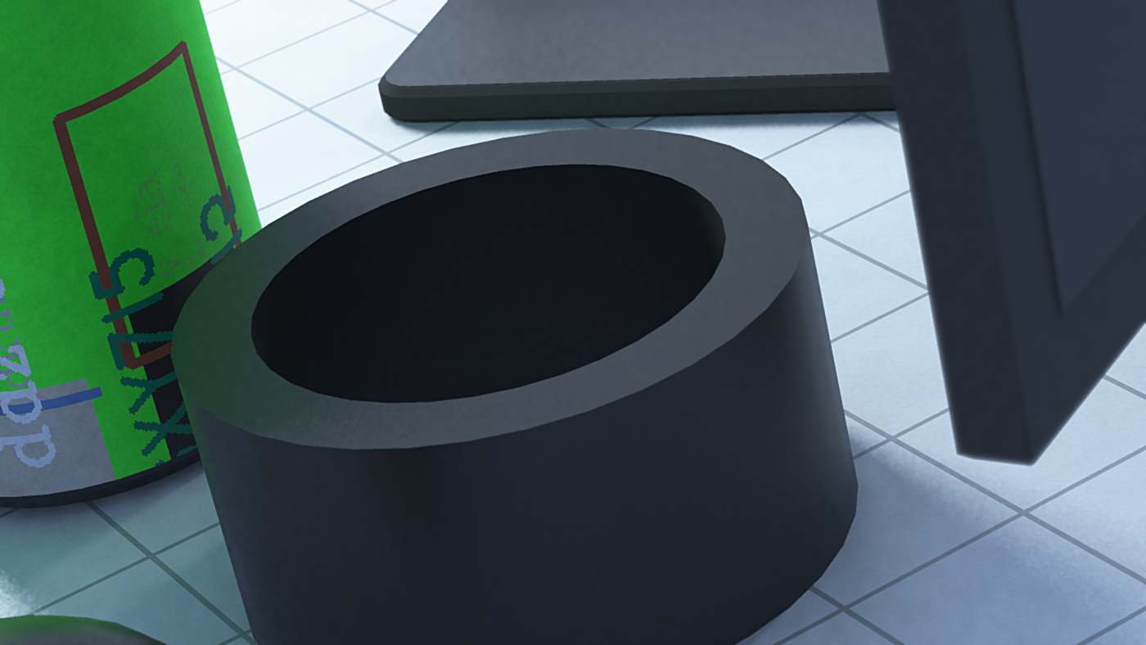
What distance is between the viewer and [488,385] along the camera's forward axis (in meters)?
0.603

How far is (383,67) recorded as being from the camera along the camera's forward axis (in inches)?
29.85

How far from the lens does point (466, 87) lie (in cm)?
72.0

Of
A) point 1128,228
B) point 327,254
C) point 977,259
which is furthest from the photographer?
point 327,254

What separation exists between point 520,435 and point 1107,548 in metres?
0.096

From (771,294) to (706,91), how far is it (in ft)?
0.576

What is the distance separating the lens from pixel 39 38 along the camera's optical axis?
0.574 metres

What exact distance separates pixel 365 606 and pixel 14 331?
3.97 inches

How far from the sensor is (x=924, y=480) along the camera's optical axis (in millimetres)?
566

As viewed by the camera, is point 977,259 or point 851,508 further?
point 851,508

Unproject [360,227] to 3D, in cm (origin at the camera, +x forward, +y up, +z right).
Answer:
(58.2, 1.6, -3.5)

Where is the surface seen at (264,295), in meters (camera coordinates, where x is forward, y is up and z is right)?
(0.564, 0.004, -0.049)

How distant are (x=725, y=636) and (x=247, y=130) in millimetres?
245

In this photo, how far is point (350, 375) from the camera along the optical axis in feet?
1.929

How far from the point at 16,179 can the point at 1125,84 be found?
0.286 meters

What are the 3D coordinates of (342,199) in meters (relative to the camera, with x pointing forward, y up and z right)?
(0.588, 0.021, -0.038)

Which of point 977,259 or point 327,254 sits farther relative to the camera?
point 327,254

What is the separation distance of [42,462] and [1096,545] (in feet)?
0.606

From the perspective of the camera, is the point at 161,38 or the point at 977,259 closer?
the point at 977,259

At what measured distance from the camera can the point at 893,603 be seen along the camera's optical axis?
1.759 ft

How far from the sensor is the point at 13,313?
594 millimetres

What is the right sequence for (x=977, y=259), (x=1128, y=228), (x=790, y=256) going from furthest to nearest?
(x=790, y=256)
(x=1128, y=228)
(x=977, y=259)

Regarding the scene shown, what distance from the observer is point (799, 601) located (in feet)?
1.778
